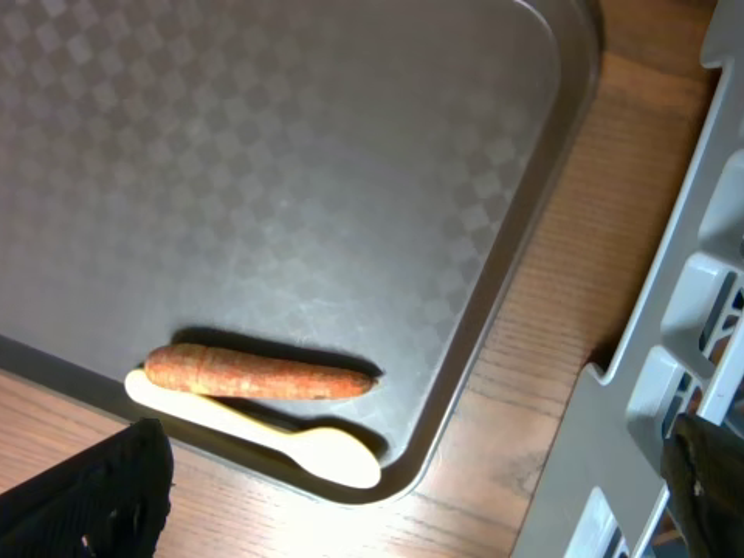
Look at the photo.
Should a centred tool travel away from or towards the left side of the frame to grab the carrot at 197,369?
Towards.
To move the brown tray at 245,175 farther from the middle of the picture, which way would it have to go, right or left?
Left.
